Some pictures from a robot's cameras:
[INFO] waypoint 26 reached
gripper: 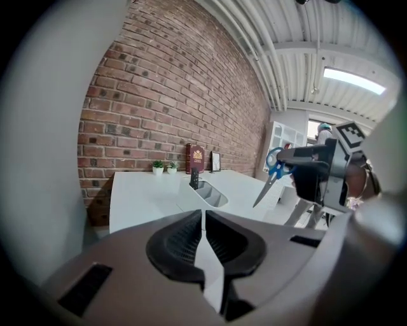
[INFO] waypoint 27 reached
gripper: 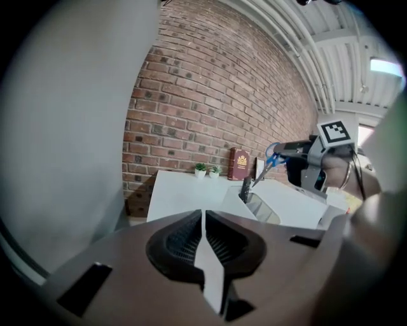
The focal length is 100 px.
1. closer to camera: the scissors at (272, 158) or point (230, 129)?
The scissors at (272, 158)
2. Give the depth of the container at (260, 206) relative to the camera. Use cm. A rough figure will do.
About 26 cm
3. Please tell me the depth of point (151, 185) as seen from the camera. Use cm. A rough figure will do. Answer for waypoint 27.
About 55 cm
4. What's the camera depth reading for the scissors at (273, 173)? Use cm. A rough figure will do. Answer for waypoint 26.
About 19 cm
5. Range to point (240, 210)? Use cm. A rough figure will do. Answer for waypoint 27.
About 22 cm
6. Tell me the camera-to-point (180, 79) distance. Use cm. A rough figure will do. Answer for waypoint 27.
About 44 cm
